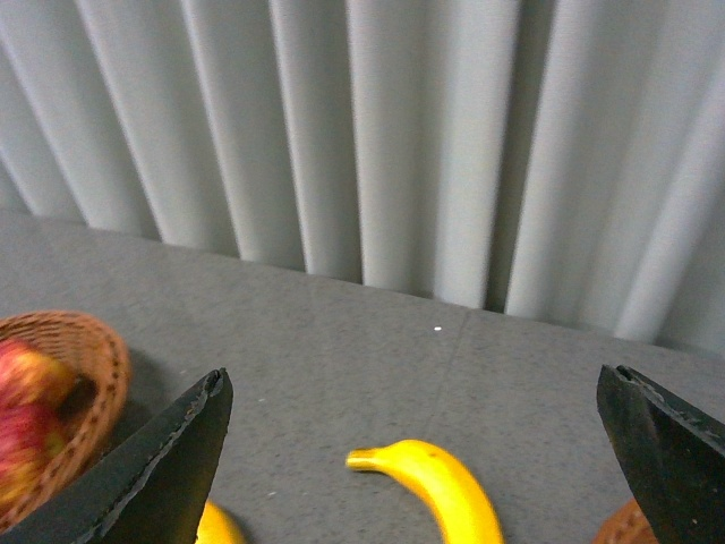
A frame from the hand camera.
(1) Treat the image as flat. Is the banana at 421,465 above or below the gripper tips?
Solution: below
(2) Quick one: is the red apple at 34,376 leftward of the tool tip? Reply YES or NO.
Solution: YES
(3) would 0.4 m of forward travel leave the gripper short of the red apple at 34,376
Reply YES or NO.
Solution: NO
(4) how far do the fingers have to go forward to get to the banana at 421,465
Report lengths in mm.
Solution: 138
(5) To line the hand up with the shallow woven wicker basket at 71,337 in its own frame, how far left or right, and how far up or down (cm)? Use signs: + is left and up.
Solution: [29.3, -19.9]
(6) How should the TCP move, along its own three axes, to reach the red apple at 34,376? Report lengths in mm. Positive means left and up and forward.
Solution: [273, -179, 193]
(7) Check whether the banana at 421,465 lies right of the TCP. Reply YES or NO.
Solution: YES
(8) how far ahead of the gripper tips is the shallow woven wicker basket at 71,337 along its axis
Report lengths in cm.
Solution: 27.1
